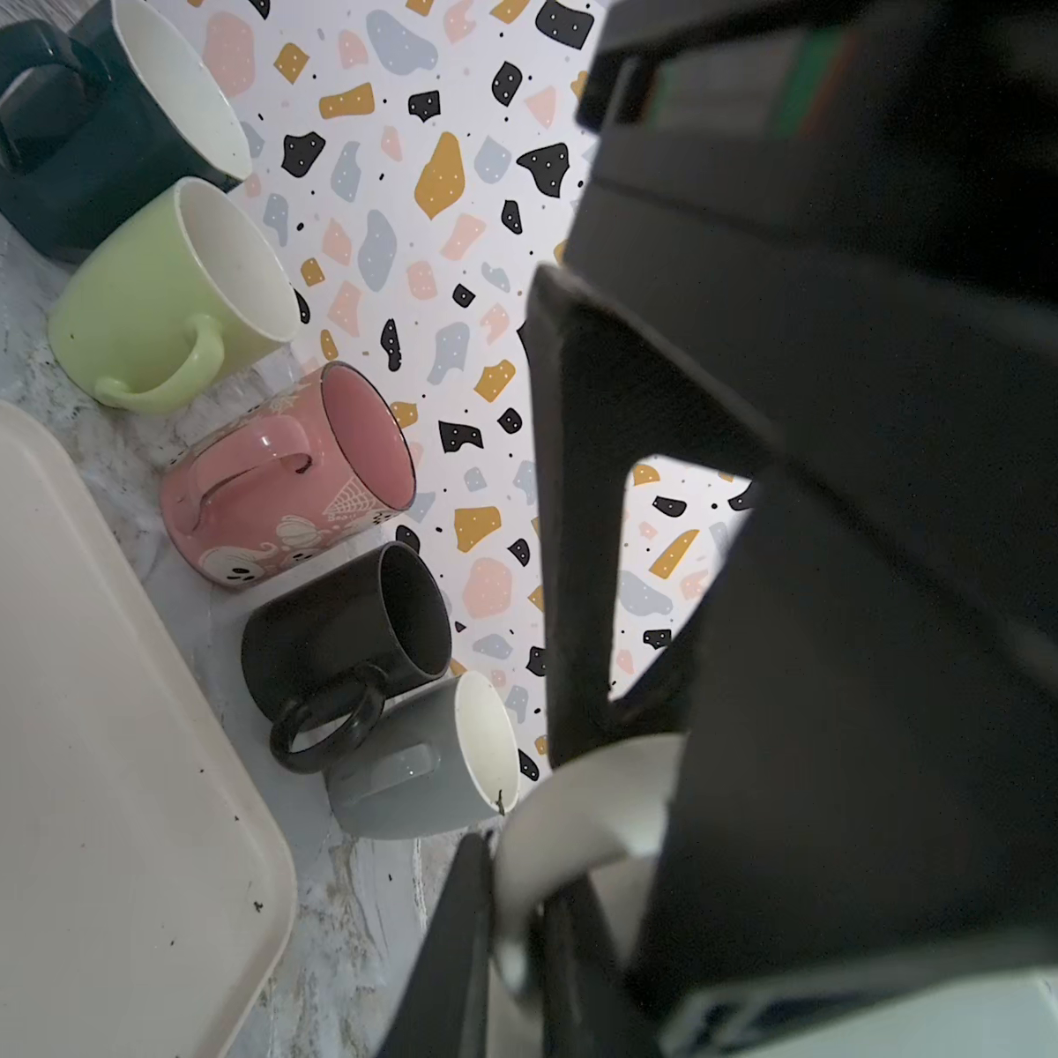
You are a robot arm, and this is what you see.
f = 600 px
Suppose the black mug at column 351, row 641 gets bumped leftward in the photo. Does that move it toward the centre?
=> no
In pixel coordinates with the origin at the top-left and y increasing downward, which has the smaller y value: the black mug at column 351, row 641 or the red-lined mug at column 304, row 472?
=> the red-lined mug
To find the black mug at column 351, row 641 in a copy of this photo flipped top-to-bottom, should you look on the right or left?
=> left
